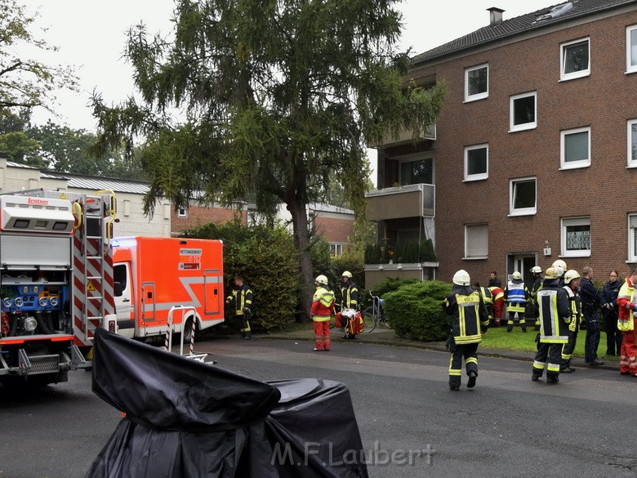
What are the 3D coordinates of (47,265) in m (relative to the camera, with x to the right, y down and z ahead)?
(-3.70, 0.36, 11.26)

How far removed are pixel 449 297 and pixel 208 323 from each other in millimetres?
9656

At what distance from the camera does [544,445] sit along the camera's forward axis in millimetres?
7982

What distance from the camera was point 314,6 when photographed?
79.5ft

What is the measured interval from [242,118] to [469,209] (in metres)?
9.98

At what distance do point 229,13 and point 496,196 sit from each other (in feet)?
36.5

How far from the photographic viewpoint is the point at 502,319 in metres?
25.8

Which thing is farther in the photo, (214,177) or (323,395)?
(214,177)

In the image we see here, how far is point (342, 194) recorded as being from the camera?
2726 centimetres

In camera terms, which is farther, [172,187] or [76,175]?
[76,175]

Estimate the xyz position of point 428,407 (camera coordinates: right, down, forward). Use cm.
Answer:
(141, 216, 1037)

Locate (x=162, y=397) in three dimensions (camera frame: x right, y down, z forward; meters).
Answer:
(-0.78, 0.79, 4.07)

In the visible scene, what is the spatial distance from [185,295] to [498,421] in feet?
38.0

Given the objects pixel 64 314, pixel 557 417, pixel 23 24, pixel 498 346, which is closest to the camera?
pixel 557 417

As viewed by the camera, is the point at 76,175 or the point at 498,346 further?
the point at 76,175

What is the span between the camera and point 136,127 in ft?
87.8

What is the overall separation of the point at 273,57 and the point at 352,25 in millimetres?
2708

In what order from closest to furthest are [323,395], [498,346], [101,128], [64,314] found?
[323,395], [64,314], [498,346], [101,128]

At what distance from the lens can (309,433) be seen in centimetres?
447

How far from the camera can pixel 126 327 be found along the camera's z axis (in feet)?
60.3

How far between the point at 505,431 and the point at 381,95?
17.7m

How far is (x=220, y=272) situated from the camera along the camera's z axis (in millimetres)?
21031

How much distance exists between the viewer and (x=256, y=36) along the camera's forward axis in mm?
24585
